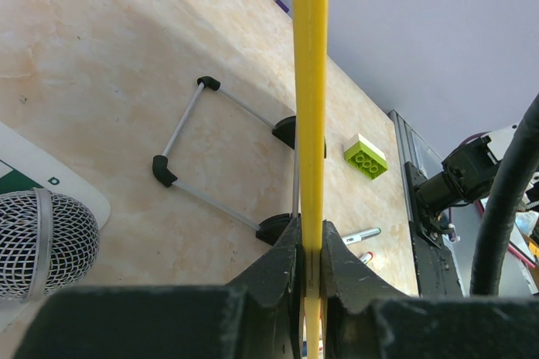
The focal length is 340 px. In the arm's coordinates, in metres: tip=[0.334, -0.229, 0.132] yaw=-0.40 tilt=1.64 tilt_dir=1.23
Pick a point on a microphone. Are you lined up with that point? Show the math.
Microphone: at (38, 226)
Going straight down, the gripper lands at: (194, 316)
Gap right in the image ≈ -0.093 m
Gap up in the image ≈ -0.010 m (measured parallel to the ground, though from here the point appears above the landing spot)
Image right, in the arm's axes = (cos(yaw), sin(yaw)) = (cos(-0.40), sin(-0.40)) = (0.921, -0.389)
Image up, in the arm's axes = (-sin(yaw), cos(yaw)) = (0.389, 0.921)
Move = gap right × image right + gap up × image up = -0.093 × (0.921, -0.389) + (-0.010) × (0.389, 0.921) = (-0.090, 0.027) m
Target = tip + move = (0.334, -0.229) + (-0.090, 0.027) = (0.244, -0.202) m
Length of the move = √((-0.090)² + 0.027²) = 0.094 m
Lined up (within 0.02 m)? 0.094 ≥ 0.02, so no
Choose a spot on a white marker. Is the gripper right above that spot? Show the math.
White marker: at (354, 240)
Going straight down, the gripper lands at: (194, 316)
Gap right in the image ≈ 0.164 m
Gap up in the image ≈ 0.138 m
Image right, in the arm's axes = (cos(yaw), sin(yaw)) = (cos(-0.40), sin(-0.40)) = (0.921, -0.389)
Image up, in the arm's axes = (-sin(yaw), cos(yaw)) = (0.389, 0.921)
Move = gap right × image right + gap up × image up = 0.164 × (0.921, -0.389) + 0.138 × (0.389, 0.921) = (0.205, 0.063) m
Target = tip + move = (0.334, -0.229) + (0.205, 0.063) = (0.539, -0.166) m
Length of the move = √(0.205² + 0.063²) = 0.214 m
Lined up (within 0.02 m)? 0.214 ≥ 0.02, so no
